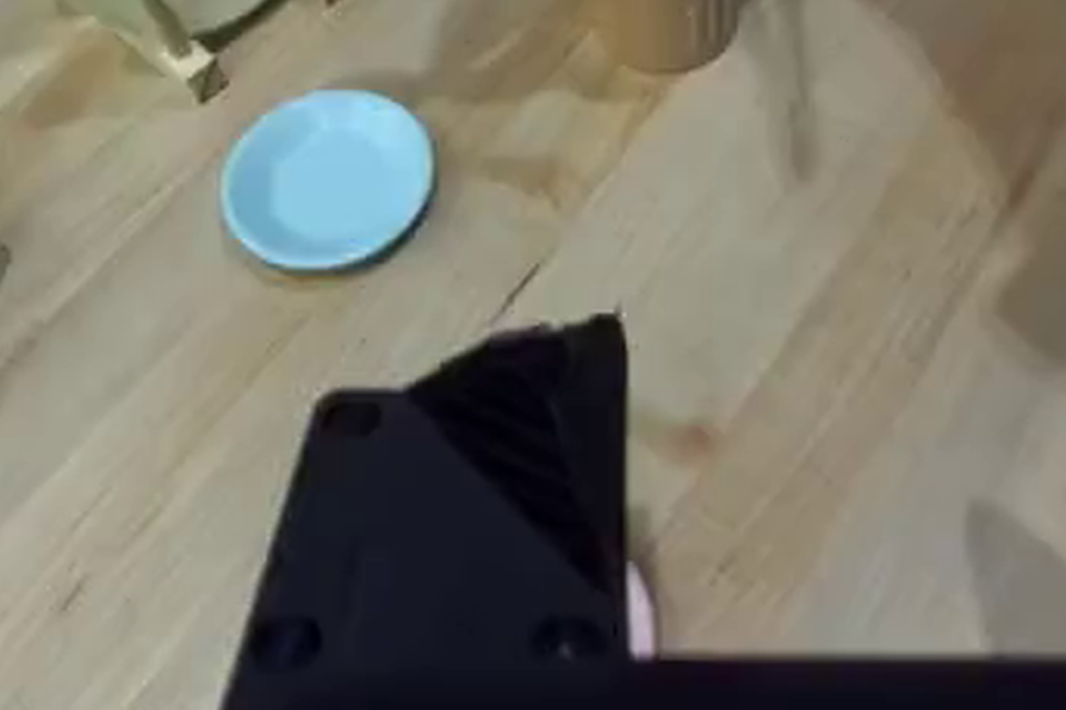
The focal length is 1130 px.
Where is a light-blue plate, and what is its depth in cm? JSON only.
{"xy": [323, 190], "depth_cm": 42.8}
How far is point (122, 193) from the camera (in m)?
0.436
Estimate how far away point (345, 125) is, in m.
0.438
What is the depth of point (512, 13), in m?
0.471
